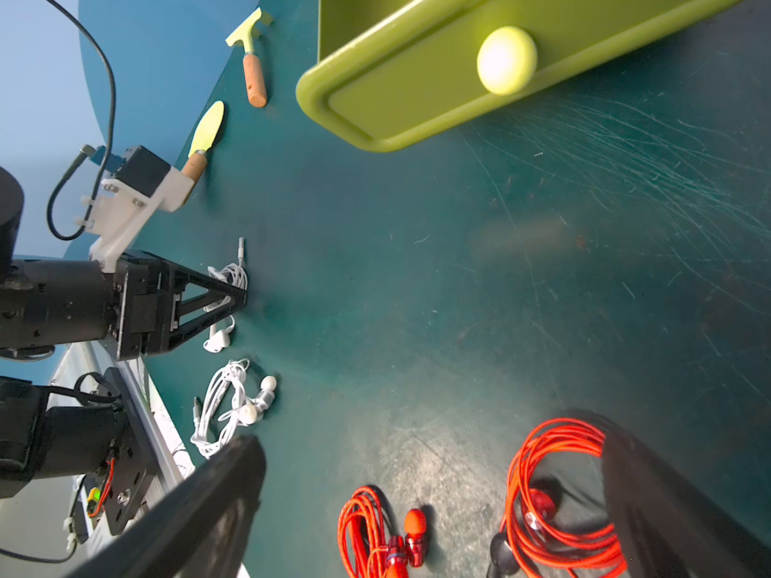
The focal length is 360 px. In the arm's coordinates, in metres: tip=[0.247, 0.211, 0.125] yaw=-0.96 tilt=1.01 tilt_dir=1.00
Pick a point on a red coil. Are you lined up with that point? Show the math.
Red coil: at (517, 487)
Spot straight below the gripper: (535, 455)
Error right in the picture ≈ -0.011 m
Error up in the picture ≈ -0.013 m
Picture right, in the arm's axes = (cos(yaw), sin(yaw)) = (cos(-0.96), sin(-0.96)) = (0.574, -0.819)
Picture up, in the arm's axes = (-sin(yaw), cos(yaw)) = (0.819, 0.574)
Move = error right * picture right + error up * picture up = -0.011 * (0.574, -0.819) + (-0.013) * (0.819, 0.574) = (-0.017, 0.002) m
Target = tip + move = (0.247, 0.211) + (-0.017, 0.002) = (0.230, 0.213) m
Length of the move = sqrt((-0.017)^2 + 0.002^2) = 0.017 m
Lined up (within 0.02 m)? 0.017 < 0.02, so yes
